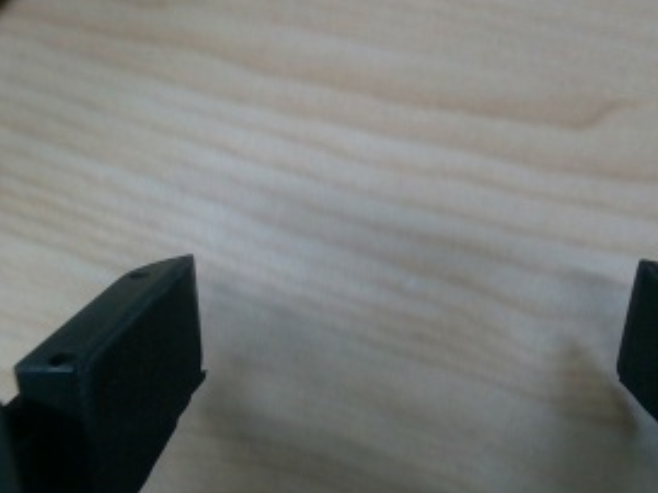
point [605, 274] depth from viewpoint ... 11.2 cm
lens-to-point [412, 165] distance ... 12.9 cm
point [233, 119] depth from viewpoint ... 14.0 cm
range delta point [192, 117] minus point [168, 460] ... 4.2 cm
point [320, 184] camera distance ... 12.8 cm
point [221, 308] distance from lens ... 11.4 cm
Euclidean point [233, 119]–point [605, 274] ... 9.8 cm
